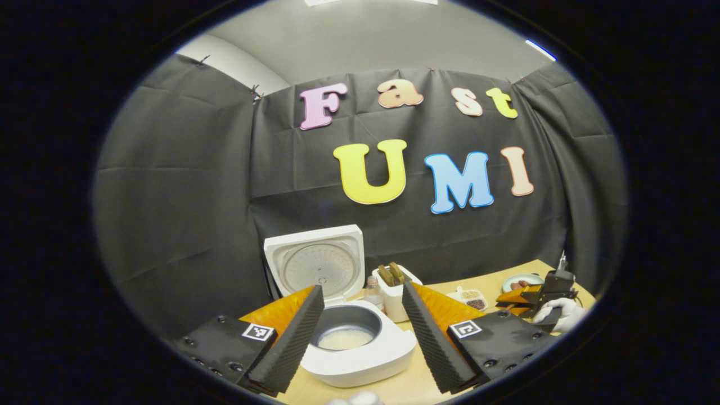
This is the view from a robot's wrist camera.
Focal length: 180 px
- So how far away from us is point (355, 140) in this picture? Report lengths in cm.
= 88.9
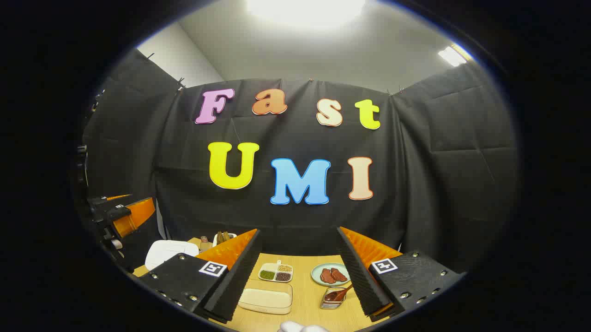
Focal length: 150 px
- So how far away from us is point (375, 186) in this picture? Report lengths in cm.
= 87.3
